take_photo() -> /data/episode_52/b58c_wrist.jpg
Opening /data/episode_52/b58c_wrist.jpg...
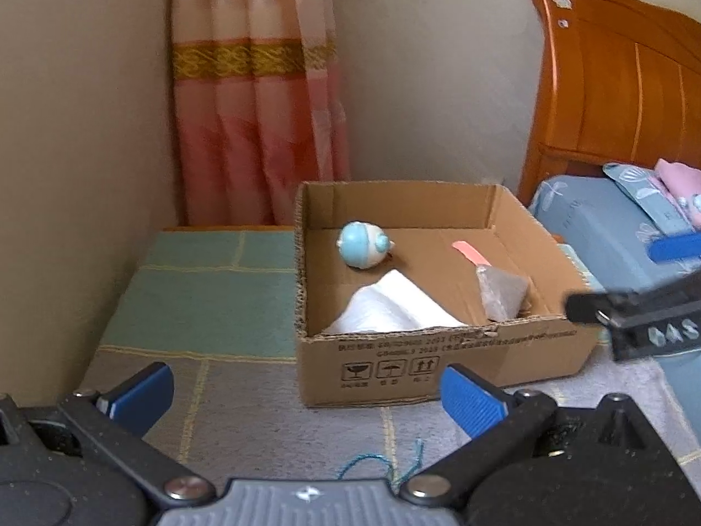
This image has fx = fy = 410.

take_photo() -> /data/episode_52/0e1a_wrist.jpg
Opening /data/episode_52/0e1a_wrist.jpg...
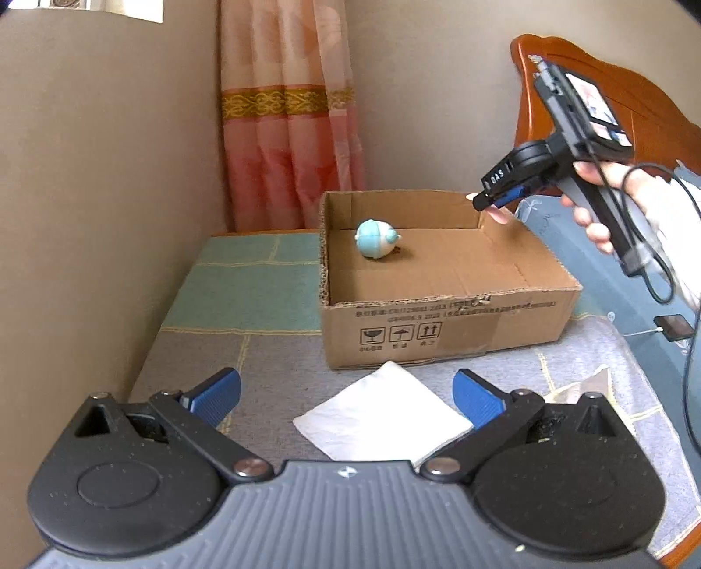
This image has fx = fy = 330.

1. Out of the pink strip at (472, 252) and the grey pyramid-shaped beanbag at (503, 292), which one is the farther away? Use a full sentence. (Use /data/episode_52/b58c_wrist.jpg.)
Checking the pink strip at (472, 252) against the grey pyramid-shaped beanbag at (503, 292), the farther from the camera turns out to be the pink strip.
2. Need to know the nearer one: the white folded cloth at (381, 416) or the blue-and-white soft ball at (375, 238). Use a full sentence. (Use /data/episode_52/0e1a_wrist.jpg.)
Of the white folded cloth at (381, 416) and the blue-and-white soft ball at (375, 238), the lower depth value goes to the white folded cloth.
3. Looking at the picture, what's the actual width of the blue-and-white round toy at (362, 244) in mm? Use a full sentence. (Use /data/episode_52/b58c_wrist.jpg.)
Edge to edge, the blue-and-white round toy at (362, 244) spans 49 mm.
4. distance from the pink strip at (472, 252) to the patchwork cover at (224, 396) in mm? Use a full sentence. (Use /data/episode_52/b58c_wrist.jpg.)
The direct distance between the pink strip at (472, 252) and the patchwork cover at (224, 396) works out to 311 mm.
